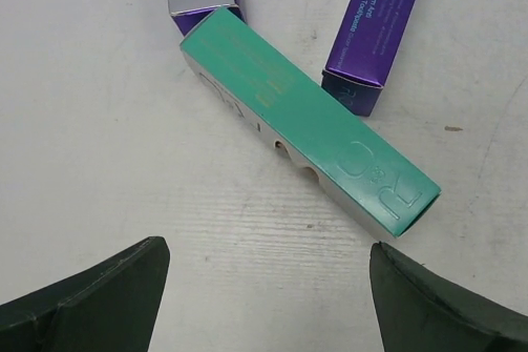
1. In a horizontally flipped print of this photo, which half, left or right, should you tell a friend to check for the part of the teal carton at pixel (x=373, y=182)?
left
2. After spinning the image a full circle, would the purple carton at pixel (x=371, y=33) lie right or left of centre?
right
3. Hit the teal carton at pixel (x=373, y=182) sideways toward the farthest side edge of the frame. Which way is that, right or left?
left
